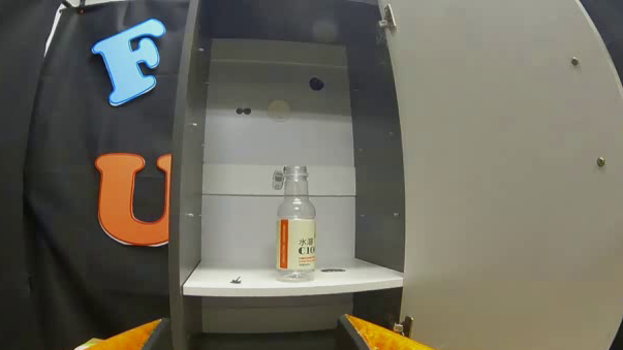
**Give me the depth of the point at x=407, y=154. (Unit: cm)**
About 53.3 cm.

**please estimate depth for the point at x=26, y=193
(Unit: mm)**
The point at x=26, y=193 sits about 745 mm away.

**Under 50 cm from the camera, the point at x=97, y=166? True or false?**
False.

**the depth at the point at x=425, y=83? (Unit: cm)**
I'd estimate 47.2 cm.

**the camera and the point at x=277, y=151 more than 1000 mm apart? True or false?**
False.

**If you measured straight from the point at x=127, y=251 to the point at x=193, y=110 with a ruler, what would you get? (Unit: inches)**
Close to 22.4 in.

